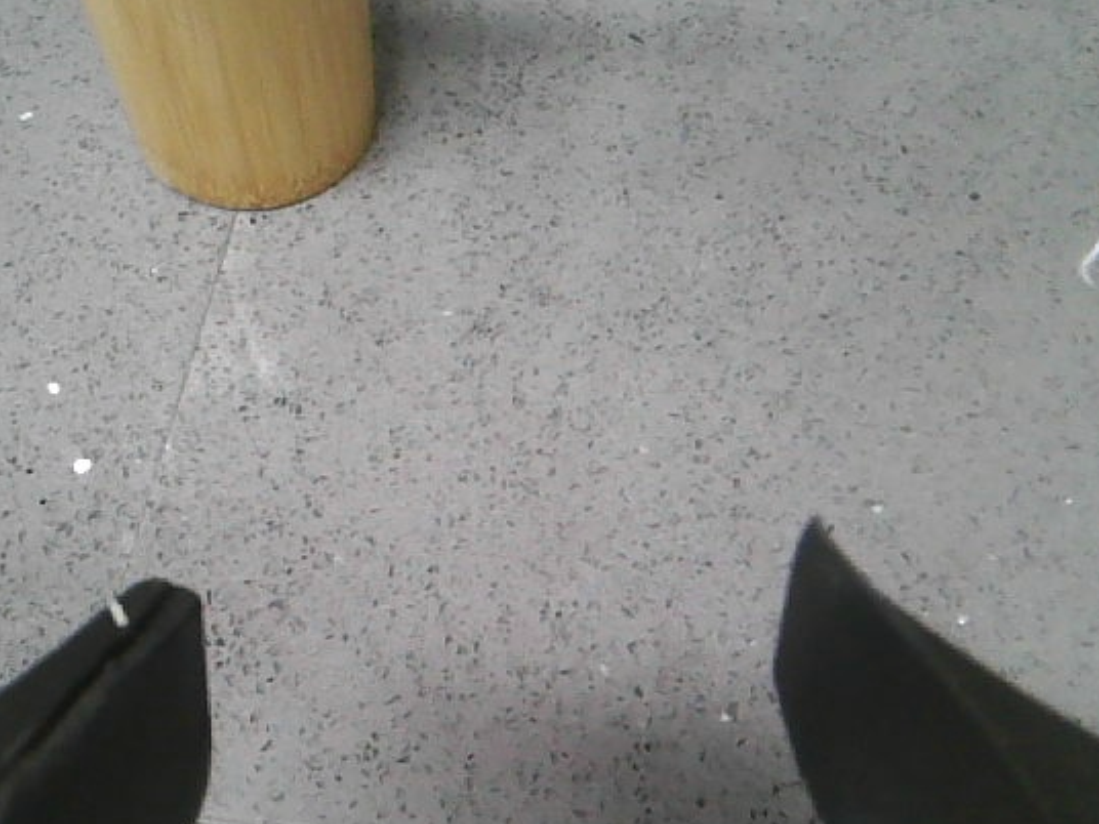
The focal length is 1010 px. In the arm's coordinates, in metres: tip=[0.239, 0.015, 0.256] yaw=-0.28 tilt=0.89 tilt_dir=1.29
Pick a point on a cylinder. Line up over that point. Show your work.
Cylinder: at (224, 3)
Where the gripper would land: (495, 812)
Offset right in the picture ≈ -0.063 m
Offset up in the picture ≈ 0.177 m
Picture right, in the arm's axes = (cos(yaw), sin(yaw)) = (cos(-0.28), sin(-0.28)) = (0.961, -0.276)
Picture up, in the arm's axes = (-sin(yaw), cos(yaw)) = (0.276, 0.961)
Move = offset right * picture right + offset up * picture up = -0.063 * (0.961, -0.276) + 0.177 * (0.276, 0.961) = (-0.012, 0.187) m
New position = tip + move = (0.239, 0.015) + (-0.012, 0.187) = (0.227, 0.202) m
Distance to move = sqrt((-0.012)^2 + 0.187^2) = 0.187 m
Lined up already (within 0.02 m)? 0.187 >= 0.02, so no
